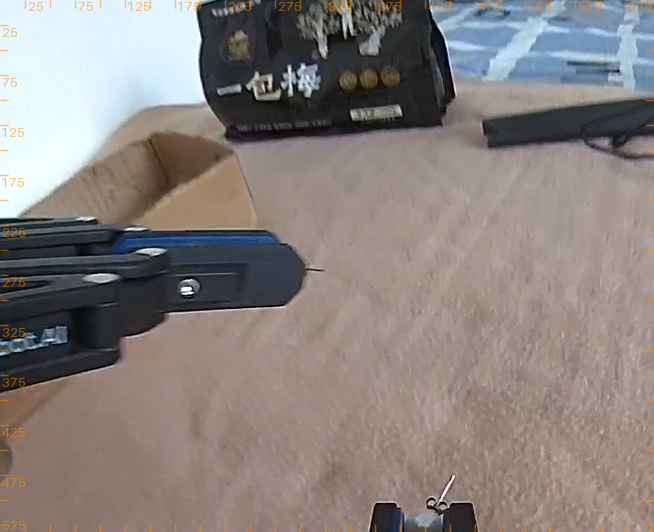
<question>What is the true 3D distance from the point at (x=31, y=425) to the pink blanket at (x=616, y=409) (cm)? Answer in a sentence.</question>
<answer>The actual distance between the point at (x=31, y=425) and the pink blanket at (x=616, y=409) is close to 32.8 centimeters.</answer>
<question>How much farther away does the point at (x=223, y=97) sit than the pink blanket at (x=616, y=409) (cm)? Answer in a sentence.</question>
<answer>In this image, the point at (x=223, y=97) is behind the pink blanket at (x=616, y=409) by roughly 34.4 centimeters.</answer>
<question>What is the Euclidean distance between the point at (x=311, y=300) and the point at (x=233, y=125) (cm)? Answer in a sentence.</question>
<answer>Taking depth into account, the point at (x=311, y=300) and the point at (x=233, y=125) are 31.0 centimeters apart.</answer>
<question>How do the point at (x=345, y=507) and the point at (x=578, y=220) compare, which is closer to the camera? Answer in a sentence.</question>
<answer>Of the point at (x=345, y=507) and the point at (x=578, y=220), the shallower in depth is the point at (x=345, y=507).</answer>
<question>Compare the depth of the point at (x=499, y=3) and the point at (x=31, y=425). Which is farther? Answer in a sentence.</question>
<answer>Comparing the point at (x=499, y=3) with the point at (x=31, y=425), the object at greater depth is the point at (x=499, y=3).</answer>
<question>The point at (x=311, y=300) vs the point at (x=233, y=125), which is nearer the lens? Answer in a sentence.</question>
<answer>Comparing the point at (x=311, y=300) and the point at (x=233, y=125), the smaller distance from the camera belongs to the point at (x=311, y=300).</answer>
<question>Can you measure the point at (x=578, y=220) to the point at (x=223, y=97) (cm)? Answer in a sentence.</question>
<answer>The direct distance between the point at (x=578, y=220) and the point at (x=223, y=97) works out to 37.2 centimeters.</answer>
